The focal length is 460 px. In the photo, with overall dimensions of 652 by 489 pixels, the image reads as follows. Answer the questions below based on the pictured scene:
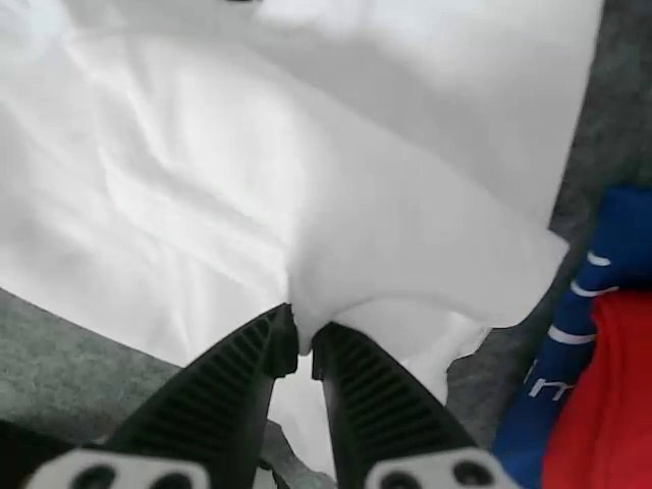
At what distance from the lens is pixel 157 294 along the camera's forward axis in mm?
171

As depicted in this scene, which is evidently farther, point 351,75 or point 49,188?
point 49,188

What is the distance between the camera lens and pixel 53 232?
16.0cm

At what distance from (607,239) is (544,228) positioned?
0.017m

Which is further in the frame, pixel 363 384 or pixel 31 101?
pixel 31 101

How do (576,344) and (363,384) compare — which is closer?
(363,384)

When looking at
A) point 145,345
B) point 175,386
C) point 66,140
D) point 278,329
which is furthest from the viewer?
point 145,345

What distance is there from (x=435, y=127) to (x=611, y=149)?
0.178 feet

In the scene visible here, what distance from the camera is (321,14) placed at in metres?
0.115

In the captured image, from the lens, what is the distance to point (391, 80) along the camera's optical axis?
121 millimetres

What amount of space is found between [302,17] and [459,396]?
168mm

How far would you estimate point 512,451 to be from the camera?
0.201m

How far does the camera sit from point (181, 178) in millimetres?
141

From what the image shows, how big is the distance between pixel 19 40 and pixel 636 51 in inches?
6.52

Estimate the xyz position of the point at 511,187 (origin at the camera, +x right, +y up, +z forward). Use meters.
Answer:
(0.051, 0.017, 0.133)

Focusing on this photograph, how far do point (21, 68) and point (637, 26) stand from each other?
16.6 centimetres

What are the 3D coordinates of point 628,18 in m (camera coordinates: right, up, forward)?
(0.074, 0.057, 0.115)

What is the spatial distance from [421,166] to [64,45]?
10.4 centimetres

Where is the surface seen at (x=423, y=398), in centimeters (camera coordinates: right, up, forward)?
(1.8, -3.2, 9.5)

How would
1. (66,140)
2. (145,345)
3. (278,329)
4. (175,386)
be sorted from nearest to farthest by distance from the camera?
(175,386) < (278,329) < (66,140) < (145,345)

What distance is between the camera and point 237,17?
0.386 ft

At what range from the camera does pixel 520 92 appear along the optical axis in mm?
120

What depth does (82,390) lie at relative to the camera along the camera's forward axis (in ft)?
0.761
